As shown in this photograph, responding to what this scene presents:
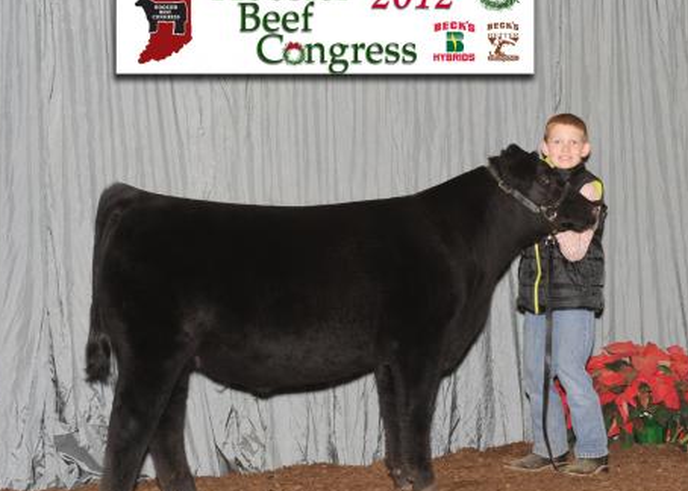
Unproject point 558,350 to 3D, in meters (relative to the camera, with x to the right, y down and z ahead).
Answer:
(1.00, 0.49, 4.86)

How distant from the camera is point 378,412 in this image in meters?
5.56

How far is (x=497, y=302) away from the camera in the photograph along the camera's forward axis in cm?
568

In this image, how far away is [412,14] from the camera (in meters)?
5.58

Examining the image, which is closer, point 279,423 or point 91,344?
point 91,344

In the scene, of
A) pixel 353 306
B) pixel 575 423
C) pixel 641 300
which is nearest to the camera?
pixel 353 306

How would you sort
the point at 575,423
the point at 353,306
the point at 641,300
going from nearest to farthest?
the point at 353,306 < the point at 575,423 < the point at 641,300

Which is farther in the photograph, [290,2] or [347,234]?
[290,2]

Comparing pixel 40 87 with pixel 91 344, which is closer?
pixel 91 344

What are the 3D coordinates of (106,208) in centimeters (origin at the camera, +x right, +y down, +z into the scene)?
(-95, -15, 420)

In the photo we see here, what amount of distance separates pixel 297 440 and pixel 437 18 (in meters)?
2.36

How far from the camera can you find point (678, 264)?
5.79m

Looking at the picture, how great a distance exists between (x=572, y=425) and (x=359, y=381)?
3.69ft

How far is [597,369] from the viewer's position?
5.50 meters

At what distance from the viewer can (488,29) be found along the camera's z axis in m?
5.63

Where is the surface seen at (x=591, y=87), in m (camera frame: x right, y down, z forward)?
(1.36, -0.87, 5.74)

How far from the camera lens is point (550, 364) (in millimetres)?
4865

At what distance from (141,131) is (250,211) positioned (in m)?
1.48

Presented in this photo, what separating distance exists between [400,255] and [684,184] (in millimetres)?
2302

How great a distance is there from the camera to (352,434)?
5.55m

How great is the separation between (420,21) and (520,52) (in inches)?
22.5

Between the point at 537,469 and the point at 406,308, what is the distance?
1.35 metres

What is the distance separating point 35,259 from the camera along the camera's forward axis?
533 centimetres
